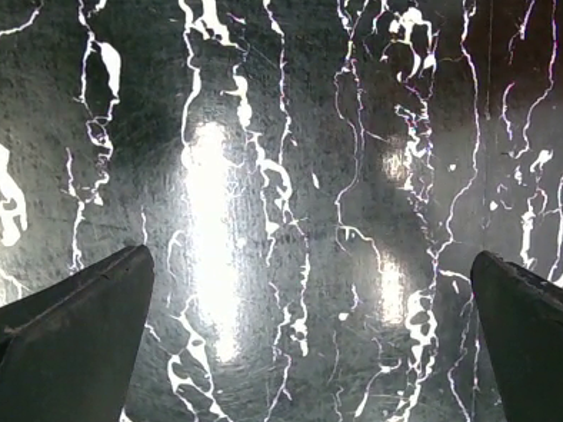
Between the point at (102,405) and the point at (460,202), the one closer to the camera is the point at (102,405).
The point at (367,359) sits 38.8 centimeters from the camera.
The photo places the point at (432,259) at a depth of 38.8 centimeters.
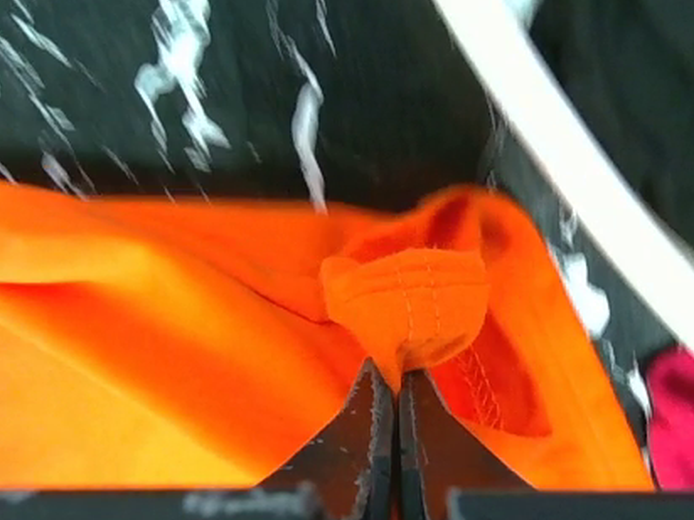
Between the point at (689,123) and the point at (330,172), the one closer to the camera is the point at (689,123).
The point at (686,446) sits 23.7 centimeters from the camera.
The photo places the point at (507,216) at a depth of 22.8 centimeters.
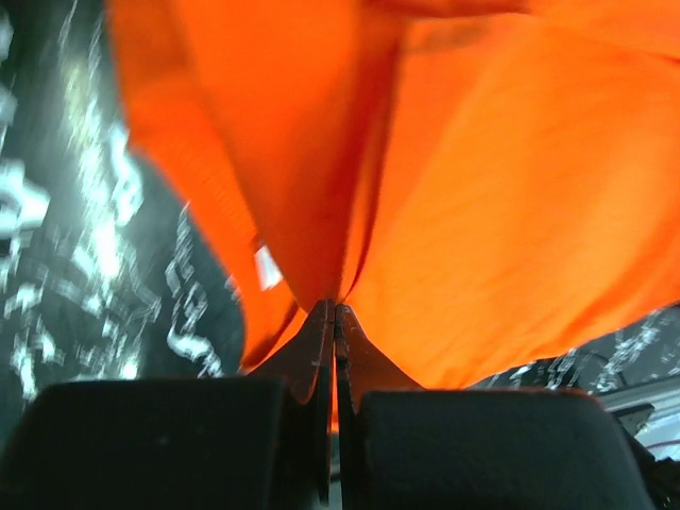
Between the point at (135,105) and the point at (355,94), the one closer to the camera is the point at (135,105).
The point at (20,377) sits 26.2 centimeters from the camera.
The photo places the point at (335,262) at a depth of 27.1 centimeters.
